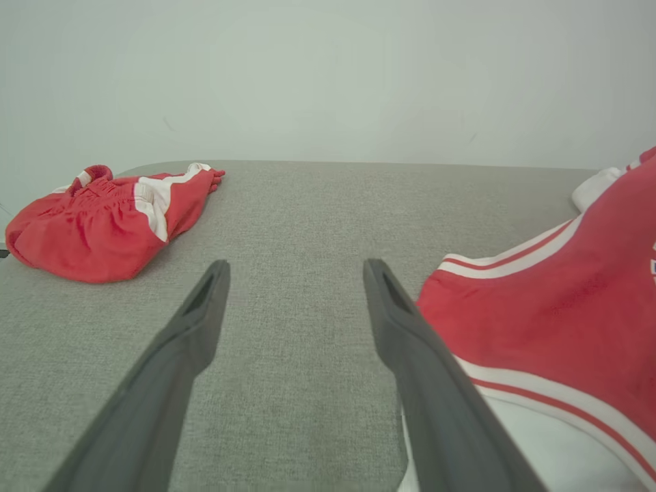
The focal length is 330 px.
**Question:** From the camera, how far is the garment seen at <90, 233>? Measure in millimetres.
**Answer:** 267

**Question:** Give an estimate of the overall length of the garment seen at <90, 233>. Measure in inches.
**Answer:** 7.3

